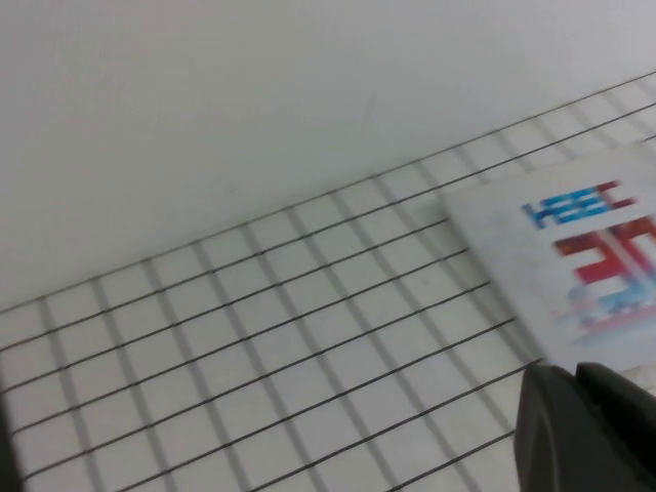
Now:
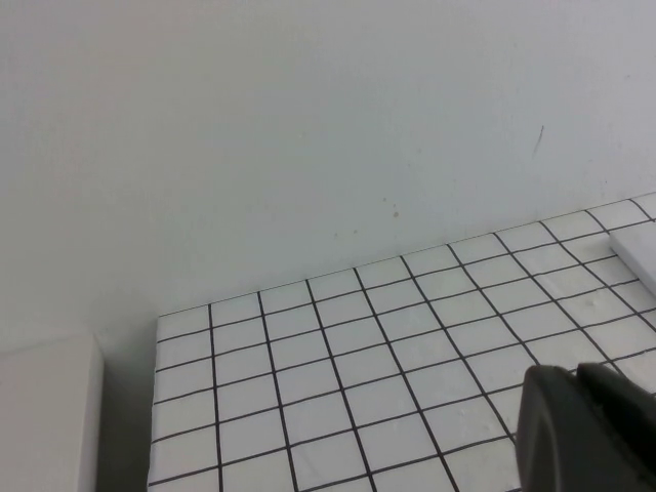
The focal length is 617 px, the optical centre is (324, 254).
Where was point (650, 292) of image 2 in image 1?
[477, 265]
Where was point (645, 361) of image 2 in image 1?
[477, 346]
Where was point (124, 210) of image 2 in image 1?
out of view
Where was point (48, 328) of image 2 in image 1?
out of view
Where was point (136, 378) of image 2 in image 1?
out of view
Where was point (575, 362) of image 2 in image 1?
[415, 353]
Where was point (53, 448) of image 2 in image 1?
out of view
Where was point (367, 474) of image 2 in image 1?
out of view
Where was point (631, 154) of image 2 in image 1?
[460, 108]
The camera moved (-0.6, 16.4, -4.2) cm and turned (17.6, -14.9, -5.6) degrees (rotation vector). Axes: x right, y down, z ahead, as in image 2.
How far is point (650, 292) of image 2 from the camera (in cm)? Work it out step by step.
Same point in image 1: (477, 265)
Lens distortion: small
With the camera's turn undone = (477, 265) rotated by (-17.6, 14.9, 5.6) degrees = (669, 502)
Disparity in y = 502 − 292 = 210 px
Pixels from centre = 502 − 254 = 248 px
Depth = (focal length × move down − pixels from centre × move ahead) ÷ disparity = (617 × 16.4 − 248 × (-4.2)) ÷ 210 = (10118.8 − (-1041.6)) ÷ 210 = 11160.4 ÷ 210 = 53.1 cm
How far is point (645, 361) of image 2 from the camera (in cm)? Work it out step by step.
Same point in image 1: (477, 346)
Lens distortion: small
With the camera's turn undone = (477, 346) rotated by (-17.6, 14.9, 5.6) degrees = (671, 609)
Disparity in y = 609 − 361 = 248 px
Pixels from centre = 609 − 254 = 355 px
Depth = (focal length × move down − pixels from centre × move ahead) ÷ disparity = (617 × 16.4 − 355 × (-4.2)) ÷ 248 = (10118.8 − (-1491)) ÷ 248 = 11609.8 ÷ 248 = 46.8 cm
